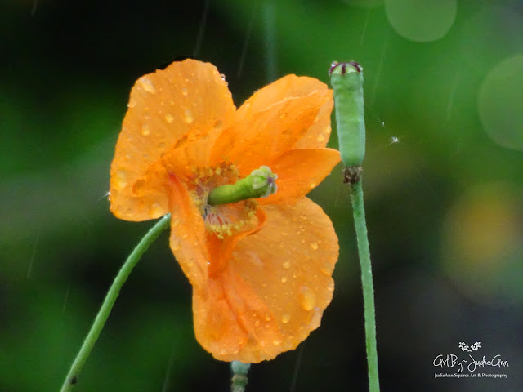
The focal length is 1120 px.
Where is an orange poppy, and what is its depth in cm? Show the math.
Position in the image: (245, 236)
Endpoints: (186, 60), (287, 349)
Span in pixels = √((287 - 186)² + (349 - 60)²) = 306 px
Real span ≈ 5.1 cm
Depth = focal length · real span / span in pixels = 1120 · 5.1 / 306 = 18.7 cm
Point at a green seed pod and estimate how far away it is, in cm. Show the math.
Position in the image: (349, 111)
Endpoints: (345, 63), (354, 165)
Span in pixels = √((354 - 345)² + (165 - 63)²) = 102 px
Real span ≈ 1.5 cm
Depth = focal length · real span / span in pixels = 1120 · 1.5 / 102 = 16.5 cm
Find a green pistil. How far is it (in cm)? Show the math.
Position in the image: (246, 188)
Endpoints: (207, 201), (277, 177)
Span in pixels = √((277 - 207)² + (201 - 177)²) = 74 px
Real span ≈ 1.2 cm
Depth = focal length · real span / span in pixels = 1120 · 1.2 / 74 = 18.2 cm
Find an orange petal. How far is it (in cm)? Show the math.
Position in the image: (270, 286)
Endpoints: (216, 356), (325, 216)
Span in pixels = √((325 - 216)² + (356 - 216)²) = 177 px
Real span ≈ 3.0 cm
Depth = focal length · real span / span in pixels = 1120 · 3.0 / 177 = 19.0 cm
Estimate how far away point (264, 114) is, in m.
0.182
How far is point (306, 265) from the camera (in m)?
0.188
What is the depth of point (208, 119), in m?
0.179
